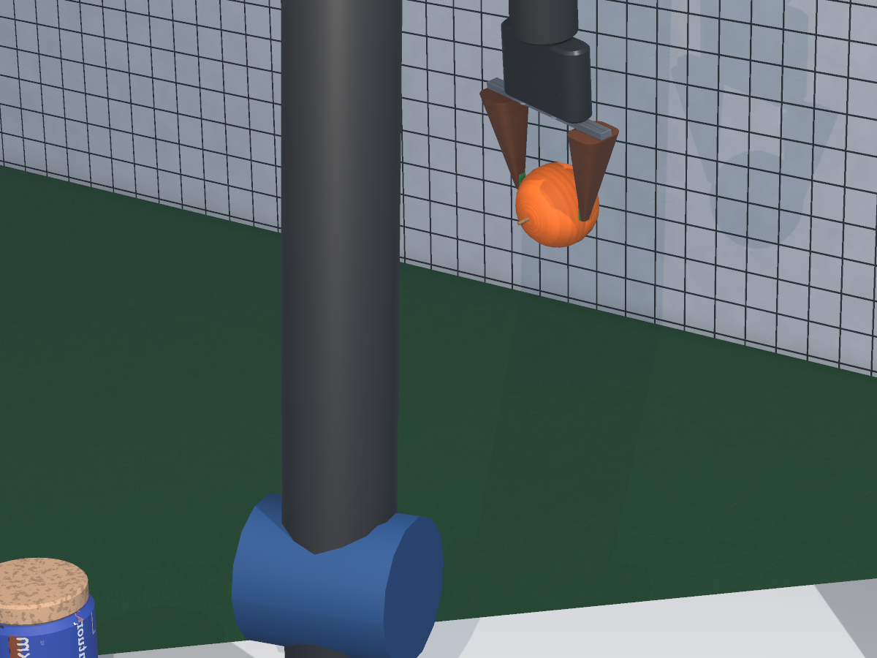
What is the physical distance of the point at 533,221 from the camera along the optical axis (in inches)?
88.72

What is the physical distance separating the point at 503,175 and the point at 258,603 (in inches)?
114.74

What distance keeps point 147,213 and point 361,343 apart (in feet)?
11.230

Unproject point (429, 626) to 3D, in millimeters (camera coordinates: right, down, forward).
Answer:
(-6, 197, 1988)

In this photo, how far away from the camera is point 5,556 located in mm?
3946

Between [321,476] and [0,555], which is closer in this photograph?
[321,476]

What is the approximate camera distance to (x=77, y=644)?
201.2 cm

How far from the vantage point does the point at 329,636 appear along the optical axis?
1936mm

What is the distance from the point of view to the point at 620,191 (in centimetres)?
468.3

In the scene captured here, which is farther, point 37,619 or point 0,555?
point 0,555

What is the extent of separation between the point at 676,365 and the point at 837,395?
0.262 meters

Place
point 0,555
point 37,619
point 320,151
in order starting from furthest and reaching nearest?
point 0,555
point 37,619
point 320,151

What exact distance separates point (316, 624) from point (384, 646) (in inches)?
1.89

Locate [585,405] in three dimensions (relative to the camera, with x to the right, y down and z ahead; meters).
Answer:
(0.216, 0.112, 4.403)

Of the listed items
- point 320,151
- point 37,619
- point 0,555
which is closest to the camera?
point 320,151

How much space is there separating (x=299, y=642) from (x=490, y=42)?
9.453 ft

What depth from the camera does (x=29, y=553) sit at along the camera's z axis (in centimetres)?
395.4

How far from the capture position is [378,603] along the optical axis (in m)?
1.911

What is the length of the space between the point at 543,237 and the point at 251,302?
8.564 feet

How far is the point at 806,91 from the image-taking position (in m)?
4.416

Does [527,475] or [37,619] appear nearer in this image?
[37,619]

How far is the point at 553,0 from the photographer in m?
2.156

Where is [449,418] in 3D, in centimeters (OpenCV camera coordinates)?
(1.5, 13.0, 436.5)
